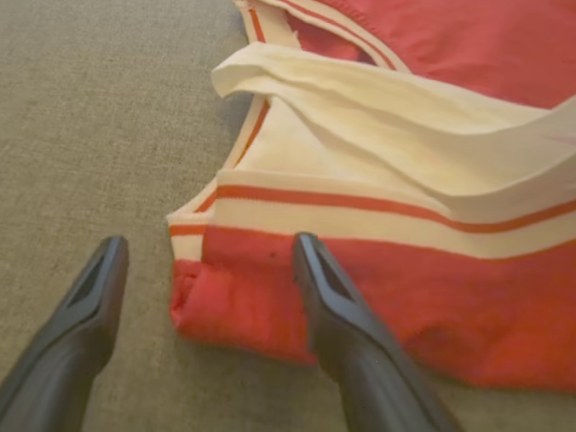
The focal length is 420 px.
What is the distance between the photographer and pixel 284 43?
0.19 meters

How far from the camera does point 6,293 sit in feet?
0.37

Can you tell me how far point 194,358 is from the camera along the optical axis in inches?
4.52

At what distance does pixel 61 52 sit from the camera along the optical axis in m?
0.17

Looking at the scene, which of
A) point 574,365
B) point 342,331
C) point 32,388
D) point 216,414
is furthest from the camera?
point 574,365

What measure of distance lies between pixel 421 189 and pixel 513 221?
28 mm

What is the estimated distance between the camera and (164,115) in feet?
0.51

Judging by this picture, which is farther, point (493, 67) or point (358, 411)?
point (493, 67)

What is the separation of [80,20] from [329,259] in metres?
0.18

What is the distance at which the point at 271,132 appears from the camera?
12.6 cm

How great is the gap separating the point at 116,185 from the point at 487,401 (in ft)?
0.42

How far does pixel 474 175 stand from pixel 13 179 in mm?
150

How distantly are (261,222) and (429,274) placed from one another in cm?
4.7

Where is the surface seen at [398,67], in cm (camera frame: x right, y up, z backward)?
(4.4, 6.1, -17.4)

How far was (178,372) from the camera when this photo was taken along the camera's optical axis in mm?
112

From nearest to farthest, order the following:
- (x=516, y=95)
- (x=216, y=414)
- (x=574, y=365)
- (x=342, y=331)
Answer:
(x=342, y=331) → (x=216, y=414) → (x=574, y=365) → (x=516, y=95)

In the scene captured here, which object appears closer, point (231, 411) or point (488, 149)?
point (231, 411)

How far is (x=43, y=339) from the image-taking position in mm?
67

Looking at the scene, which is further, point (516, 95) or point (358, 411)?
point (516, 95)

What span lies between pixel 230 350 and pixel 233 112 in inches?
3.51

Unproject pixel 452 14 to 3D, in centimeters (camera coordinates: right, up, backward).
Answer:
(7.8, 9.6, -20.5)

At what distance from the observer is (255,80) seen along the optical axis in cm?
14.6

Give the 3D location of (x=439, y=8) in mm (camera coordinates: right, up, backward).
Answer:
(73, 100, -207)
